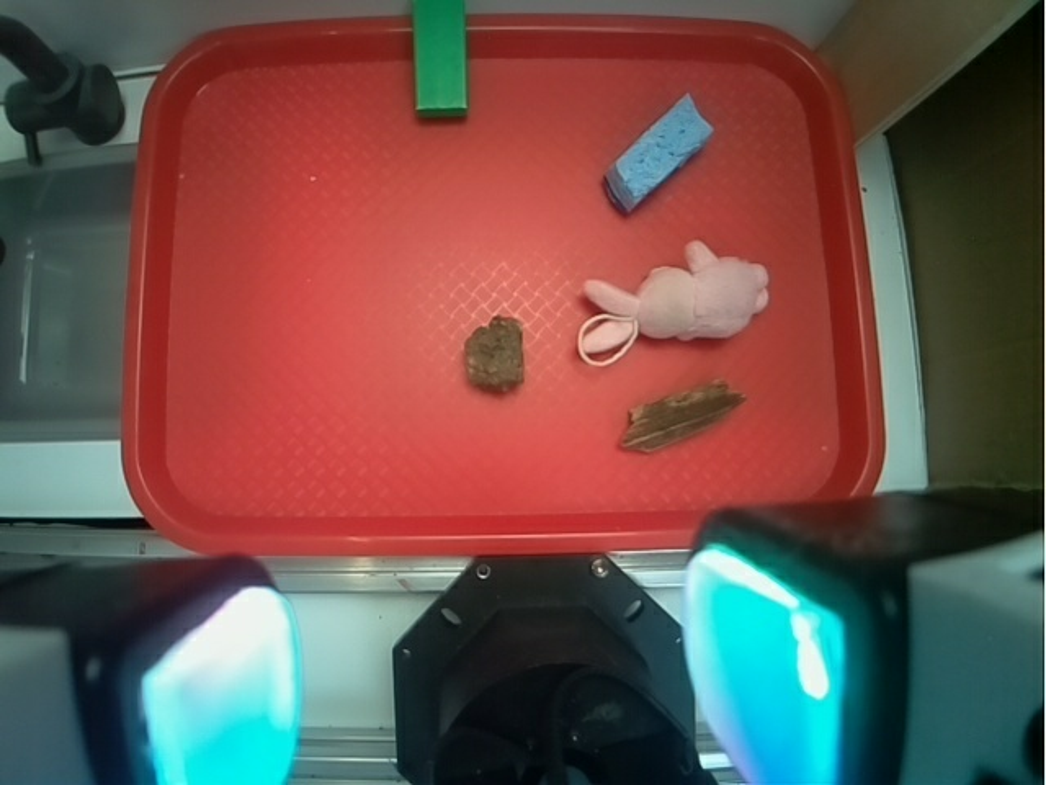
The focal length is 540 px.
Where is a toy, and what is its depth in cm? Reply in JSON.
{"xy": [685, 303], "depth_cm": 26.0}
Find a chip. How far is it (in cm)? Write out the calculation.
Position in the image: (682, 414)
Endpoints: (622, 436), (745, 396)
Size in pixels = √((745 − 622)² + (436 − 396)²) = 129 px
Physical size ≈ 6.6 cm
Depth = focal length × physical size / size in pixels = 540 × 6.6 / 129 = 27.6 cm
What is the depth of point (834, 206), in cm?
29.0
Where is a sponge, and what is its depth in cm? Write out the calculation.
Position in the image: (657, 152)
Endpoints: (610, 198), (700, 114)
Size in pixels = √((700 − 610)² + (198 − 114)²) = 123 px
Physical size ≈ 6.7 cm
Depth = focal length × physical size / size in pixels = 540 × 6.7 / 123 = 29.4 cm
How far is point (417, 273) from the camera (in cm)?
29.3
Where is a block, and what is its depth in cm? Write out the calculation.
Position in the image: (437, 58)
Endpoints: (415, 59), (467, 58)
Size in pixels = √((467 − 415)² + (59 − 58)²) = 52 px
Physical size ≈ 2.9 cm
Depth = focal length × physical size / size in pixels = 540 × 2.9 / 52 = 30.1 cm
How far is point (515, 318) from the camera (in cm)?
29.2
